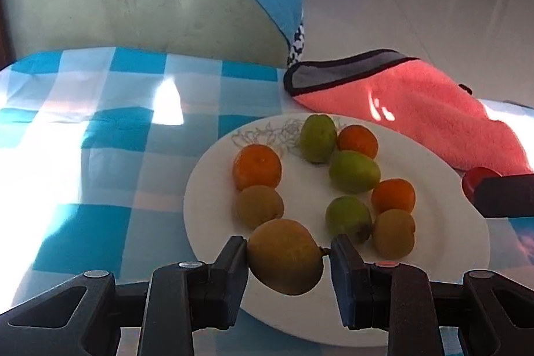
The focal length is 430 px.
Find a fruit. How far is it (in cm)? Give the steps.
Pixel: (284, 255)
Endpoints: (261, 281), (309, 233)
Apparent size = √((309 - 261)² + (281 - 233)²) = 68 px
Actual size ≈ 2.2 cm
Depth = focal length × actual size / apparent size = 430 × 2.2 / 68 = 13.9 cm
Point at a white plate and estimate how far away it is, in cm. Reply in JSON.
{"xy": [451, 239], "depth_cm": 27.2}
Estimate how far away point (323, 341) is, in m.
0.199
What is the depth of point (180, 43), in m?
0.421
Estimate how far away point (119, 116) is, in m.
0.343
